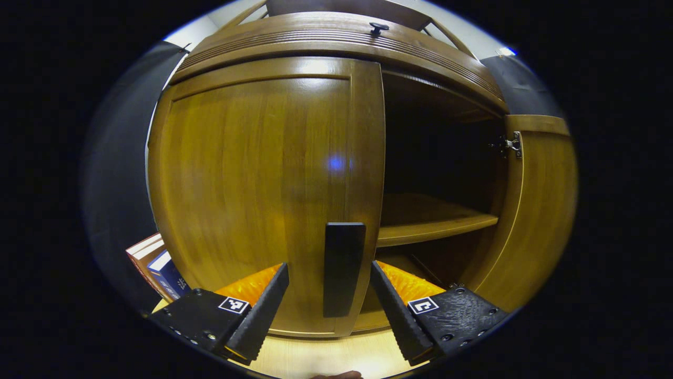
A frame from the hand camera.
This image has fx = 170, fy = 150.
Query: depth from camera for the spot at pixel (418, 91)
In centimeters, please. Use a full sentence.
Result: Along the camera's viewing axis, the spot at pixel (418, 91) is 17.6 centimeters out.
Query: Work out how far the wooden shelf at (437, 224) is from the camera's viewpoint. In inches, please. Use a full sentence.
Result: From the lens, the wooden shelf at (437, 224) is about 8.0 inches away.
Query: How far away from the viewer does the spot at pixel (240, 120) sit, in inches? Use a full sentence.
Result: The depth of the spot at pixel (240, 120) is 4.9 inches.
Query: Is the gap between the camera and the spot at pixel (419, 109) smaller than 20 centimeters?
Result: no
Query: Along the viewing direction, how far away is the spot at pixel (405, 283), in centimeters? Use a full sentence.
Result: From the viewpoint of this photo, the spot at pixel (405, 283) is 9.3 centimeters away.
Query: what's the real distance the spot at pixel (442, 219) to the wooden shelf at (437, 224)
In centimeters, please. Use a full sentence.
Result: Taking depth into account, the spot at pixel (442, 219) and the wooden shelf at (437, 224) are 2.8 centimeters apart.
